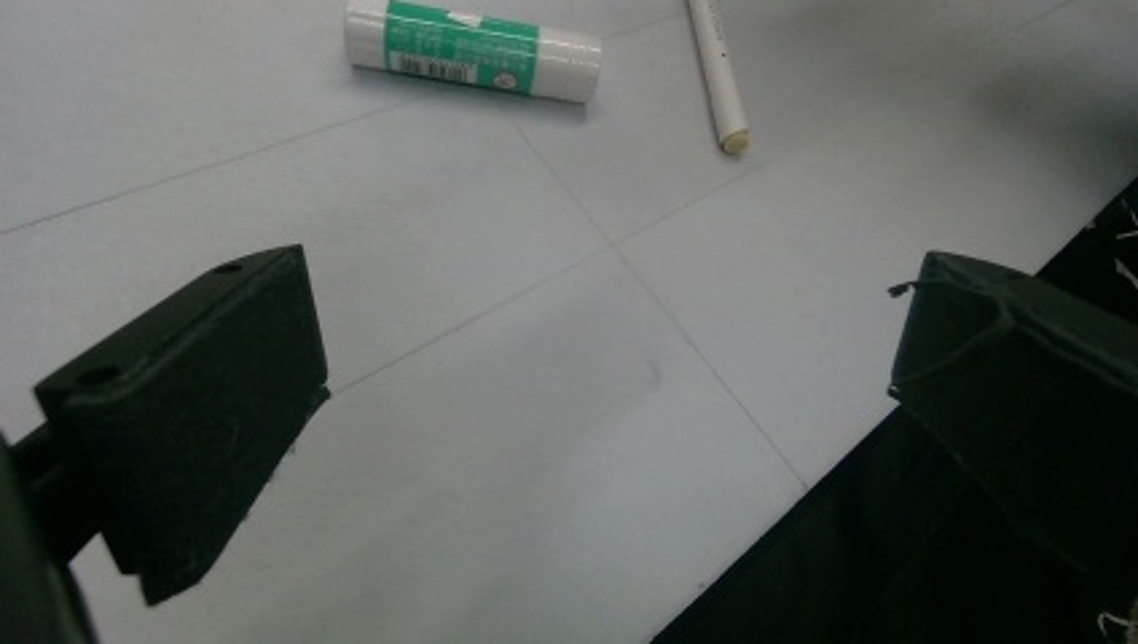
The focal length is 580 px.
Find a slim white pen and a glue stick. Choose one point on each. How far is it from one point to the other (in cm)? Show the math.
Slim white pen: at (728, 114), depth ≈ 25.2 cm
Glue stick: at (403, 38), depth ≈ 21.2 cm
Difference in the image plane ≈ 13.1 cm
Depth difference = 25.2 − 21.2 = 4.0 cm
Straight-line distance = √(difference in the image plane² + depth difference²) = √(13.1² + 4.0²) = 13.7 cm
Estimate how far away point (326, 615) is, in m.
0.140
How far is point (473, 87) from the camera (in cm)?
23.3
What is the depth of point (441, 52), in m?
0.215
